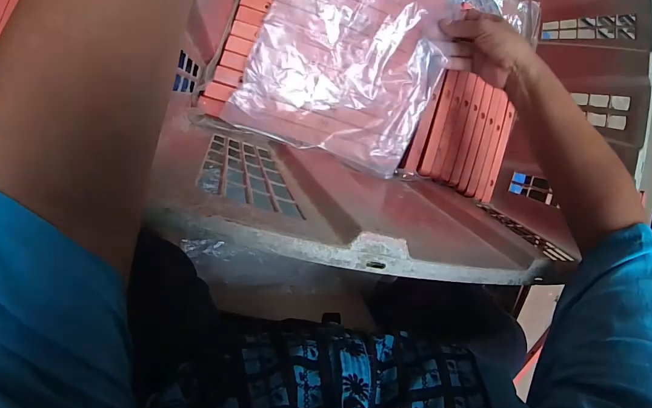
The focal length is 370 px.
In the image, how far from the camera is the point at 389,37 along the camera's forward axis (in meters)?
0.36

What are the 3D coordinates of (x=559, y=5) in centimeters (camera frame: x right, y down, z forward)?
(34.8, -27.6, 40.8)

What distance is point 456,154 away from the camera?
43.8 centimetres

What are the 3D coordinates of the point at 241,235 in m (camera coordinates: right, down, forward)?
(-0.042, 0.016, 0.185)

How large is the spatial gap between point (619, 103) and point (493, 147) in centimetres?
18.6

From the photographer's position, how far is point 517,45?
305mm

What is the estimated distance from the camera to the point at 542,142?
1.014 feet

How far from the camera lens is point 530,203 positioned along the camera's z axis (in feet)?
1.62

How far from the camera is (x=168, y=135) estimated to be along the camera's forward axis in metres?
0.26

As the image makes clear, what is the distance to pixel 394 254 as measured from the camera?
0.716 ft

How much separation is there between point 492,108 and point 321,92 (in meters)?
0.24

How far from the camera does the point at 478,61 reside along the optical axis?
0.36 metres

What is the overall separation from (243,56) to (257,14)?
0.150 ft

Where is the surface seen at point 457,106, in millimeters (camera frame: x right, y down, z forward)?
(162, -116, 424)

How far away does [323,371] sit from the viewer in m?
0.23

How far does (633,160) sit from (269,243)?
0.40m

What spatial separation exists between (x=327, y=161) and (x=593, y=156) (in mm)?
253
